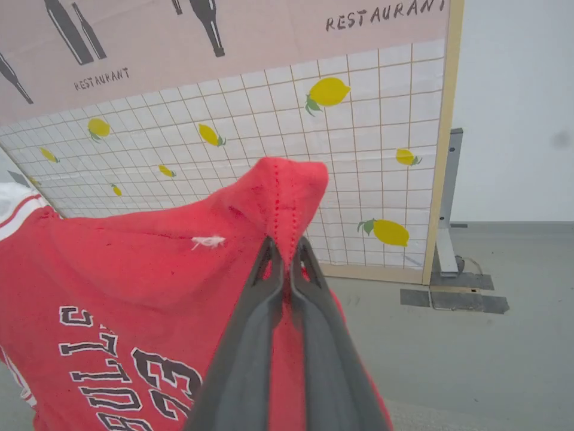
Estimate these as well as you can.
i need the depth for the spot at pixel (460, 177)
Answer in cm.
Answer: Approx. 78 centimeters.
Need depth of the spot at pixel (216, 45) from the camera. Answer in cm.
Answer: Approx. 53 centimeters.
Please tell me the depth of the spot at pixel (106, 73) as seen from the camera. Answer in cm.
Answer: Approx. 62 centimeters.
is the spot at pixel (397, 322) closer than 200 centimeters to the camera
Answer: Yes.
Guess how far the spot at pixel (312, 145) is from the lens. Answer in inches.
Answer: Approx. 24 inches.
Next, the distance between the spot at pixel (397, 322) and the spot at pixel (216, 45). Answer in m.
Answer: Approx. 0.76 meters.
